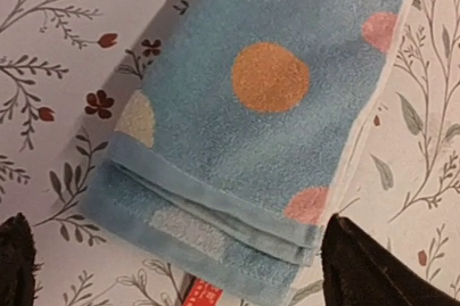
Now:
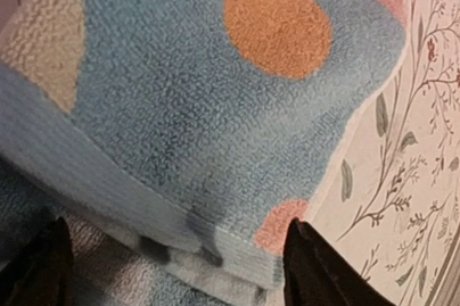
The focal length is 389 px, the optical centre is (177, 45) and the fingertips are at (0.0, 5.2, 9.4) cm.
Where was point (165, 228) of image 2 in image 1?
[217, 205]
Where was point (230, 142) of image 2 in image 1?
[247, 153]
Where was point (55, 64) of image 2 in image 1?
[141, 128]
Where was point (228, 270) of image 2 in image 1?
[269, 231]
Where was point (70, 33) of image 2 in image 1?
[146, 115]
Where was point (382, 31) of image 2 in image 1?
[356, 62]
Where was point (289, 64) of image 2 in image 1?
[277, 103]
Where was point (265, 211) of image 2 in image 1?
[290, 194]
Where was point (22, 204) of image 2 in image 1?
[143, 200]
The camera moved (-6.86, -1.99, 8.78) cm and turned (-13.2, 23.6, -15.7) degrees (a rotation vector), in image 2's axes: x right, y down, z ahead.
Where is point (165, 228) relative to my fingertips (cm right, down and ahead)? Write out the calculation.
Match in image 1: (217, 205)
Lens distortion: significant, but it mostly cancels in the depth
Corrected for the turn = (217, 205) rotated by (13.2, -23.6, 15.7) degrees = (23, 97)
Disparity in x = 23 - 165 = -142 px
Pixels from centre = 23 - 177 = -154 px
Depth = (focal length × move right - pixels from centre × move ahead) / disparity = (389 × (-6.86) - (-154) × 8.78) / (-142) = (-2668.54 - (-1352.12)) / (-142) = -1316.42 / (-142) = 9.3 cm
Right of the camera ≈ -0.3 cm
Down from the camera ≈ 4.7 cm
From the fingertips = (right, down, depth) - fingertips = (-0.3, 4.7, 9.3) - (0.0, 5.2, 9.4) = (-0.3, -0.5, -0.1) cm
If I closed now, would that point be between the fingertips? yes
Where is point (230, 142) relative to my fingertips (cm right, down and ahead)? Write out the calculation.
Match in image 1: (247, 153)
Lens distortion: small
Corrected for the turn = (247, 153) rotated by (13.2, -23.6, 15.7) degrees = (67, 54)
Disparity in x = 67 - 230 = -163 px
Pixels from centre = 67 - 177 = -110 px
Depth = (focal length × move right - pixels from centre × move ahead) / disparity = (389 × (-6.86) - (-110) × 8.78) / (-163) = (-2668.54 - (-965.8)) / (-163) = -1702.74 / (-163) = 10.4 cm
Right of the camera = (x - centre x) × depth / focal length = (230 - 177) × 10.4 / 389 = 1.4 cm
Down from the camera = (y - centre y) × depth / focal length = (142 - 45) × 10.4 / 389 = 2.6 cm
From the fingertips = (right, down, depth) - fingertips = (1.4, 2.6, 10.4) - (0.0, 5.2, 9.4) = (1.4, -2.6, 1.0) cm
If I closed now, would that point be between the fingertips? no
